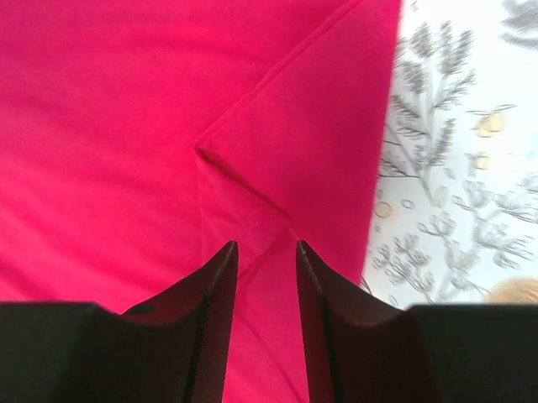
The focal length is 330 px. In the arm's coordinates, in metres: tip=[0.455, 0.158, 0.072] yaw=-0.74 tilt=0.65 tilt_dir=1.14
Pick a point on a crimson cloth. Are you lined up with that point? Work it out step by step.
Crimson cloth: pixel (172, 129)
Where the gripper would land if it went straight down: (287, 214)
Offset right in the image ≈ -0.073 m
Offset up in the image ≈ 0.050 m
Image right, in the arm's axes = (cos(yaw), sin(yaw)) = (cos(-0.74), sin(-0.74)) = (0.738, -0.674)
Image up, in the arm's axes = (-sin(yaw), cos(yaw)) = (0.674, 0.738)
Move = offset right × image right + offset up × image up = -0.073 × (0.738, -0.674) + 0.050 × (0.674, 0.738) = (-0.020, 0.086) m
Goal = tip + move = (0.455, 0.158) + (-0.020, 0.086) = (0.435, 0.244) m
Length of the move = √((-0.020)² + 0.086²) = 0.088 m
Lined up (within 0.02 m)? 0.088 ≥ 0.02, so no
